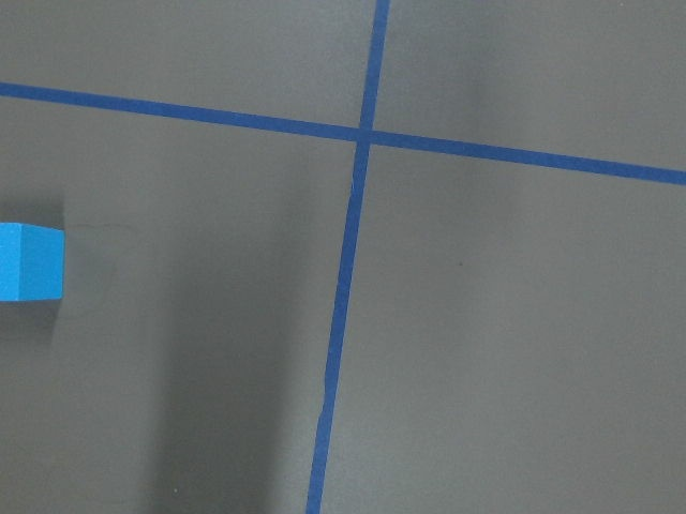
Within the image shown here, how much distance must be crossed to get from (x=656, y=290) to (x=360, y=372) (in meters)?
0.224

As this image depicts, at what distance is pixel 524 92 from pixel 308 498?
33.7cm

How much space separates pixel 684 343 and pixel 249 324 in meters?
0.318

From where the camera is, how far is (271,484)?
1.170 feet

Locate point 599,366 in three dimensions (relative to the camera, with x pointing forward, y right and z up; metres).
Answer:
(0.359, 0.186, -0.081)

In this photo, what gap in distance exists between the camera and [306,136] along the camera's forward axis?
1.207 feet

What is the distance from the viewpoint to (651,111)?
367mm

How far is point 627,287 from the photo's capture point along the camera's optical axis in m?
0.361

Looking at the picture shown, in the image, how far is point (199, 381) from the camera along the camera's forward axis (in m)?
0.361

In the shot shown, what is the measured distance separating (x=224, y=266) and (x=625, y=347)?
299 mm

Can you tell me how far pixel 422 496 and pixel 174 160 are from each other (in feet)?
1.003

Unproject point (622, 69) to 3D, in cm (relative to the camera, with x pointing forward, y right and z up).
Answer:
(36.8, 20.8, 13.9)

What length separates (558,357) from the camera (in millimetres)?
359

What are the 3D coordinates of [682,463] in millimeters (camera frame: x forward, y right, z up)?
(355, 245, -151)

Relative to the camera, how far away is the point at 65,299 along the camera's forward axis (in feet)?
1.198

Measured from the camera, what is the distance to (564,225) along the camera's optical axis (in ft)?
1.192

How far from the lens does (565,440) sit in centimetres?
35.6

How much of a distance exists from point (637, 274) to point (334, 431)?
249 mm
